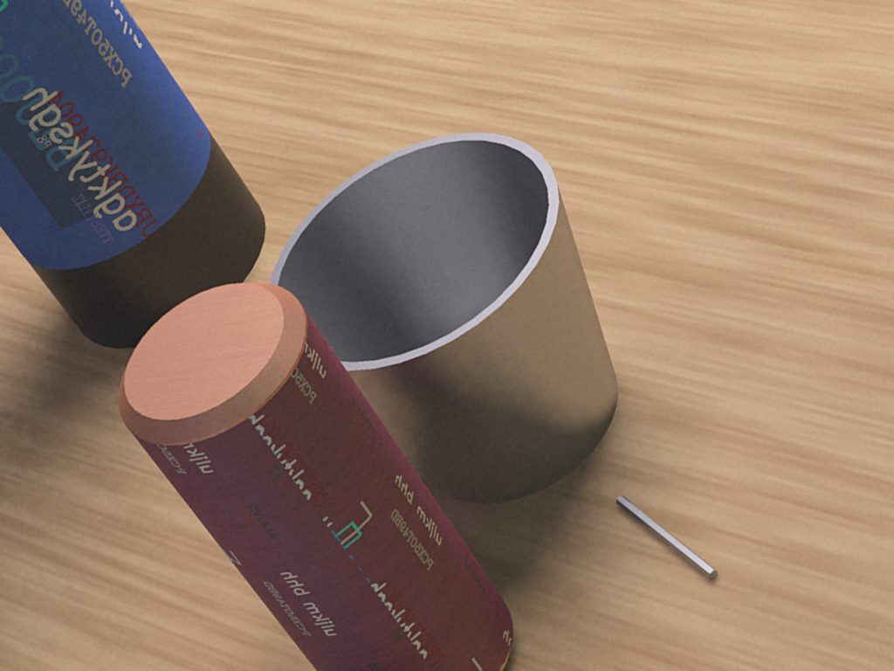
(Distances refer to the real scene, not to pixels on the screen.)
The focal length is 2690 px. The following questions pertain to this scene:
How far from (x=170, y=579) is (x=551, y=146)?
19.3cm

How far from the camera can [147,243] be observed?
88.6 centimetres

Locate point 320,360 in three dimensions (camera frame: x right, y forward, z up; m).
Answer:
(-0.031, 0.668, -0.006)

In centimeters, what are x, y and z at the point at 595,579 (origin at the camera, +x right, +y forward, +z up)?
(4.1, 74.8, -6.8)

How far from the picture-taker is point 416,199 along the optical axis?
0.798 m

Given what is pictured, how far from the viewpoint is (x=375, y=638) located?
705 mm

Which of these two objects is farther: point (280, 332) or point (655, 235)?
point (655, 235)

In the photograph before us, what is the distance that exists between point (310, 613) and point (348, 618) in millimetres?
10

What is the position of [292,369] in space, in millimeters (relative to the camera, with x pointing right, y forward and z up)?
(-38, 656, -8)

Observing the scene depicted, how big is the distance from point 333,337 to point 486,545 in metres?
0.076

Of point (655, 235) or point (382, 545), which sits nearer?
point (382, 545)

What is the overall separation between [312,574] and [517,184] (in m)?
0.151

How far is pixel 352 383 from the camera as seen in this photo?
685 millimetres

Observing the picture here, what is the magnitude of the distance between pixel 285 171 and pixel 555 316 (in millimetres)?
226

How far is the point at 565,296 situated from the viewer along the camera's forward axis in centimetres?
74.8

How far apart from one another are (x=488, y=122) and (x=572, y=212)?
6.7cm

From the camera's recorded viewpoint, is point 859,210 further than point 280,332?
Yes

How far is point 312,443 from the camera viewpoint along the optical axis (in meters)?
0.666

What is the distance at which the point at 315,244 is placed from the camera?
790 mm

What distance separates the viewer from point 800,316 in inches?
30.86

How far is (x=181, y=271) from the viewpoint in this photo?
89.7 centimetres
